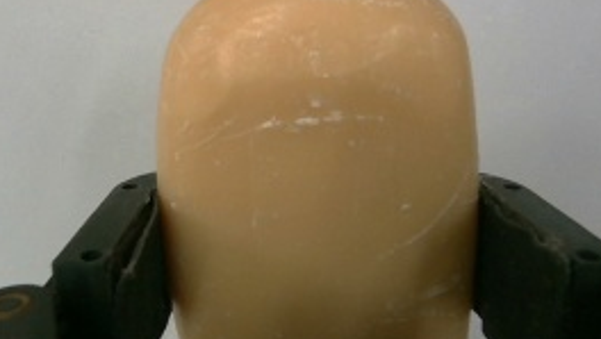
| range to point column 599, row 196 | 14.9 centimeters |
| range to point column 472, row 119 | 8.5 centimeters |
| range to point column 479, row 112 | 14.7 centimeters |
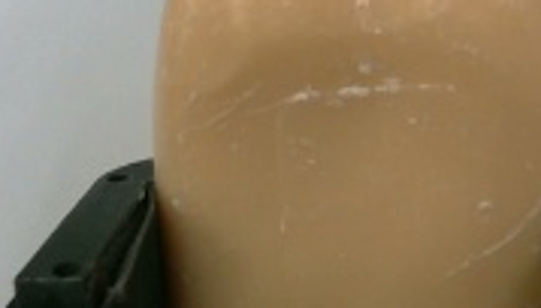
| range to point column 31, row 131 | 22.4 centimeters |
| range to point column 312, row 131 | 7.6 centimeters |
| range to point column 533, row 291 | 8.0 centimeters |
